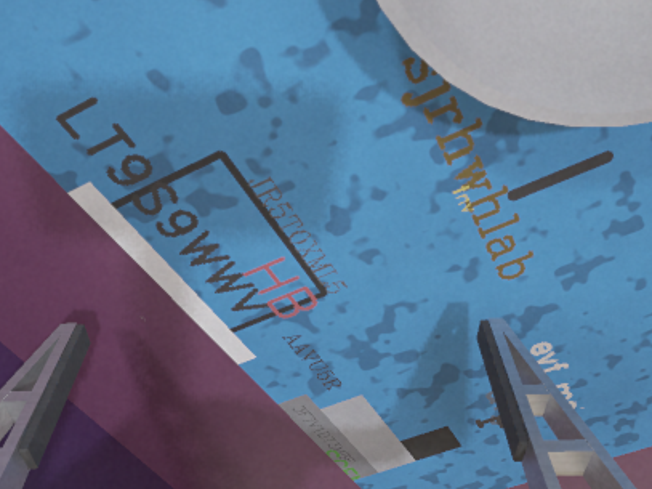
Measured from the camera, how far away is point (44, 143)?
12.8cm

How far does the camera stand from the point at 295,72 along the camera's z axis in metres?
0.12

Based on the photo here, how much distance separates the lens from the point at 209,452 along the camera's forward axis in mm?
219

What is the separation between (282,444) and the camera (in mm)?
218

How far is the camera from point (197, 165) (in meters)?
0.13

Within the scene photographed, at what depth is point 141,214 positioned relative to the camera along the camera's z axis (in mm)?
143

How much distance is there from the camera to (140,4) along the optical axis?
0.11 metres
